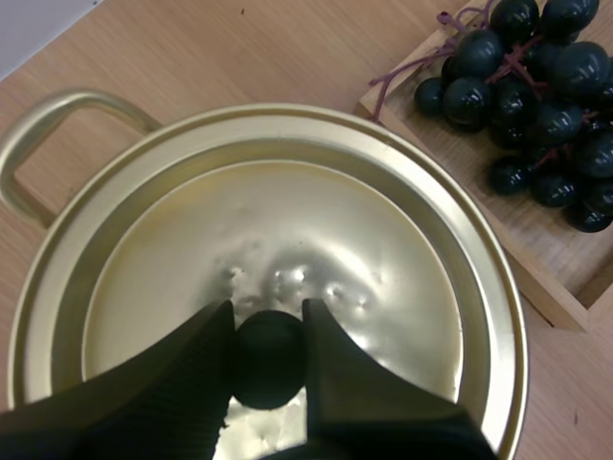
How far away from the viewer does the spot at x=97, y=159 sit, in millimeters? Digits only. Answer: 212
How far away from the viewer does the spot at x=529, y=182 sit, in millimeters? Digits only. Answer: 189
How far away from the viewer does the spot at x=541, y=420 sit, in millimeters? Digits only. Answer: 199
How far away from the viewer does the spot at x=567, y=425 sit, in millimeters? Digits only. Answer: 199
